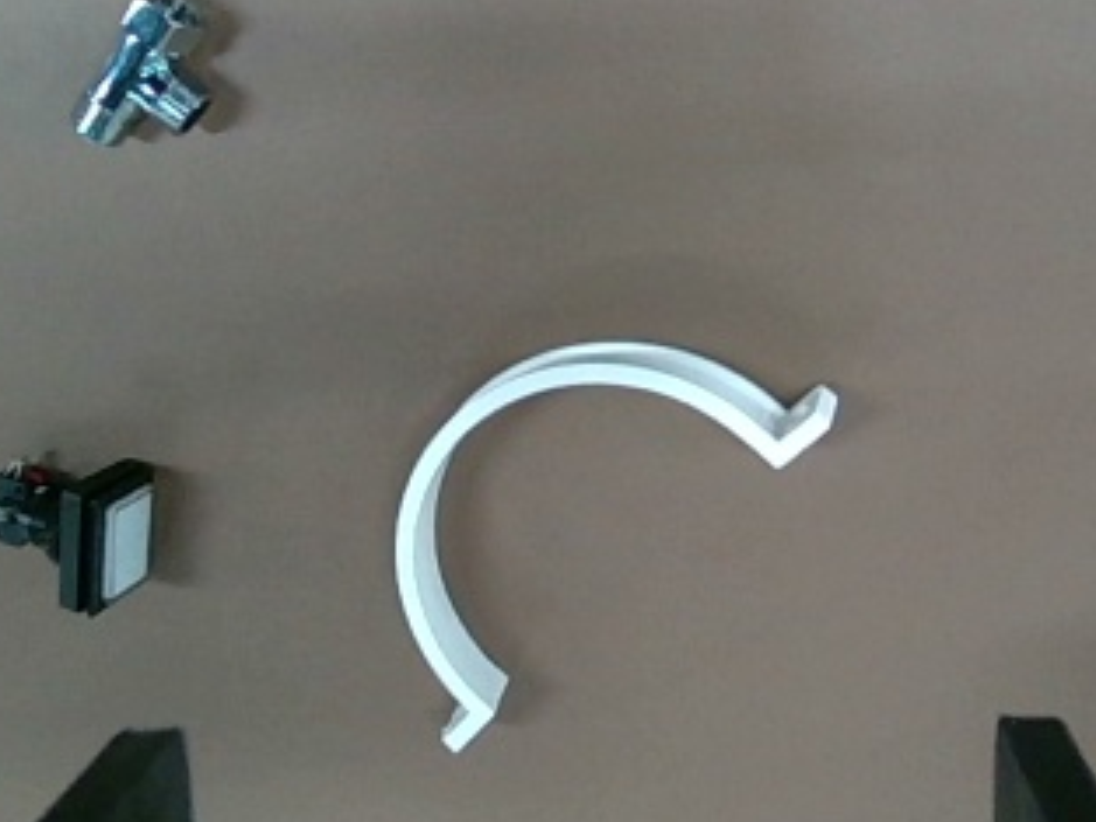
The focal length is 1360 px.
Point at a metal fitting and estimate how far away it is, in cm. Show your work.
Location: (141, 82)
Edges: (115, 57), (209, 104)
Span in pixels = √((209 − 115)² + (104 − 57)²) = 105 px
Physical span ≈ 3.5 cm
Depth = focal length × physical span ÷ span in pixels = 1360 × 3.5 ÷ 105 = 45.3 cm
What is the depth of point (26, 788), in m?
0.563
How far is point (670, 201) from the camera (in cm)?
46.3
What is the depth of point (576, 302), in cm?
47.7
